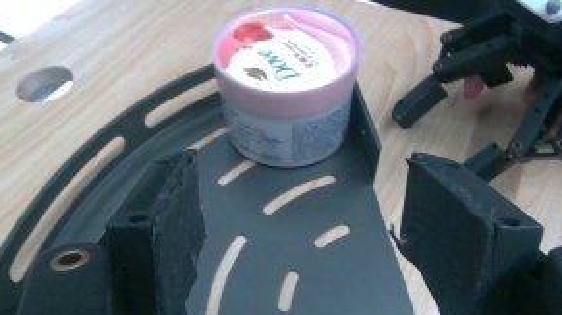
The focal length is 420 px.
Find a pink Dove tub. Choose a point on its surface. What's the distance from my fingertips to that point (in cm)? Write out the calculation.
Where the fingertips would meet: pixel (300, 198), depth ≈ 11.4 cm
Pink Dove tub: pixel (286, 49), depth ≈ 26.9 cm
Forward = object depth − fingertip depth = 26.9 − 11.4 = 15.5 cm
Right of the fingertips ≈ 0.4 cm
Down from the fingertips ≈ -8.5 cm
Straight-line distance = √(forward² + right² + down²) = √(15.5² + 0.4² + (-8.5)²) = 17.7 cm
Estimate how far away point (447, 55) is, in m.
0.297
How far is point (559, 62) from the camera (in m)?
0.242
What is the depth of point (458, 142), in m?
0.309
